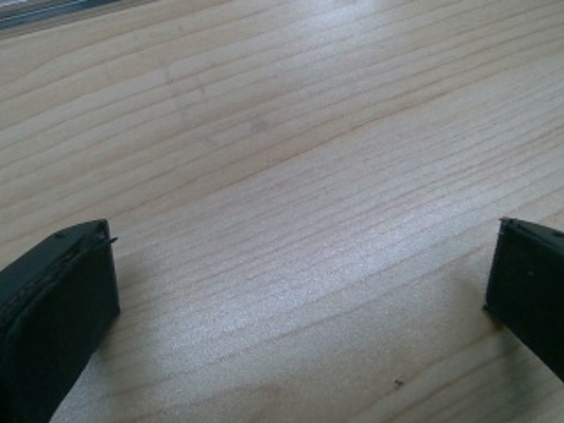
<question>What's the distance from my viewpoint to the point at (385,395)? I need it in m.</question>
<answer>0.089 m</answer>
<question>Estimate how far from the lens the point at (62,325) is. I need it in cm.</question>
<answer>6.4 cm</answer>
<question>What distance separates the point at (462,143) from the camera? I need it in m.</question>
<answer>0.121 m</answer>
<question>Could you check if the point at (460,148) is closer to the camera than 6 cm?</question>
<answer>no</answer>
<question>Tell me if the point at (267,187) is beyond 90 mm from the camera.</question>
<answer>yes</answer>
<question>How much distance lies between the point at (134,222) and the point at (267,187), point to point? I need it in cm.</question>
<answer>3.9 cm</answer>
